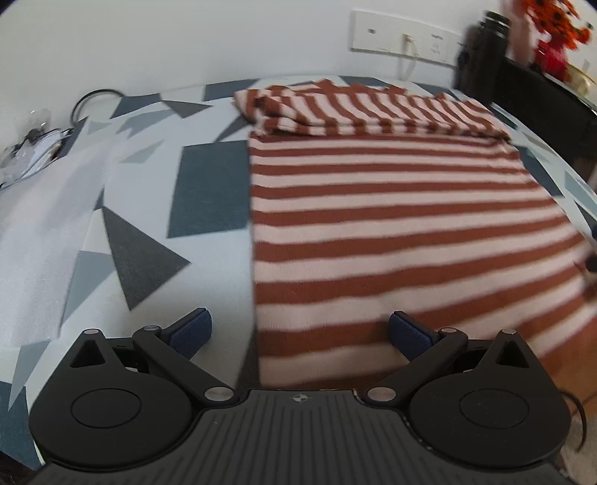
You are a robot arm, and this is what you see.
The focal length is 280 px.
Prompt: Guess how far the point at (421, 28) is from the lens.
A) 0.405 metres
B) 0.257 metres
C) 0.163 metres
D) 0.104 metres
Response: A

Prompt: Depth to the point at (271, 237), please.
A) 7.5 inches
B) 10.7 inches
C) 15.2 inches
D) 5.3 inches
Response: A

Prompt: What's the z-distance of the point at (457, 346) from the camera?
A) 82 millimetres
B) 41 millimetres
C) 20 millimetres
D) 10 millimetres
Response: A

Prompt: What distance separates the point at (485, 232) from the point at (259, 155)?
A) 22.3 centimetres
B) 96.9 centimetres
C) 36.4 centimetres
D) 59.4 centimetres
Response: A

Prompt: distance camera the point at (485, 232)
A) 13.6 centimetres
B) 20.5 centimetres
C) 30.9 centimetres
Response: B

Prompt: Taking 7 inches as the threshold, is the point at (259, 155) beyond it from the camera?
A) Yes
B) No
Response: A

